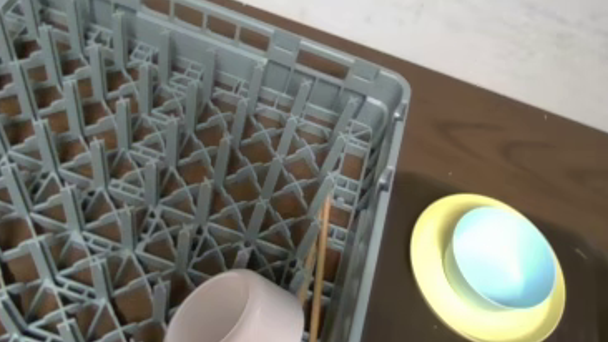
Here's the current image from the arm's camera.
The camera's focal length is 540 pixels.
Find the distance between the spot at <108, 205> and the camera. About 54.2 cm.
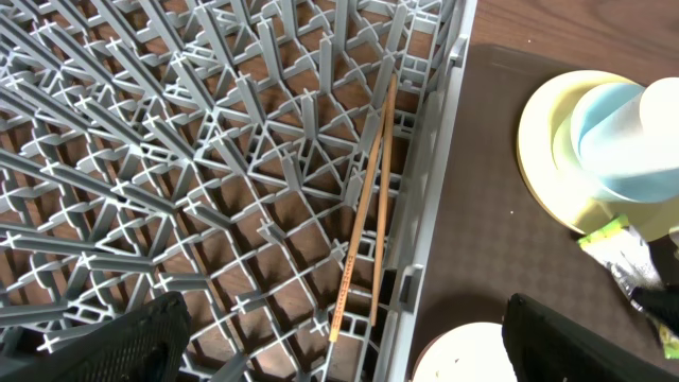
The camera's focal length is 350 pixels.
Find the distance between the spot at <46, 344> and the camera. About 28.3 cm.
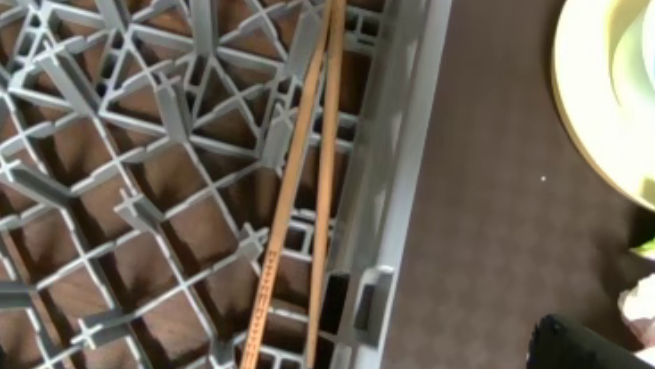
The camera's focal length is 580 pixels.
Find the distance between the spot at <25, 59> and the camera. About 30.8 cm.
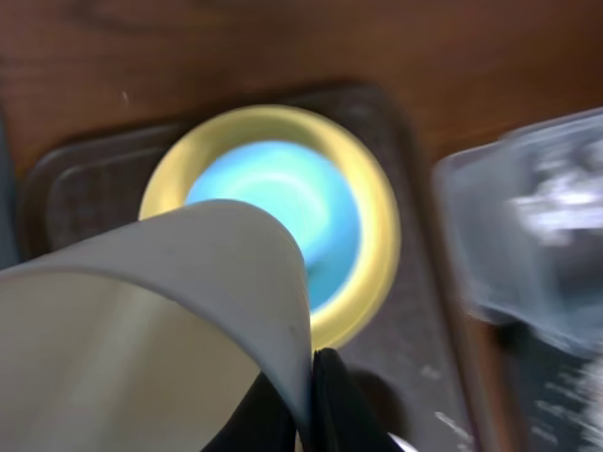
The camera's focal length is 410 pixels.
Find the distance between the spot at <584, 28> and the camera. About 35.6 cm.
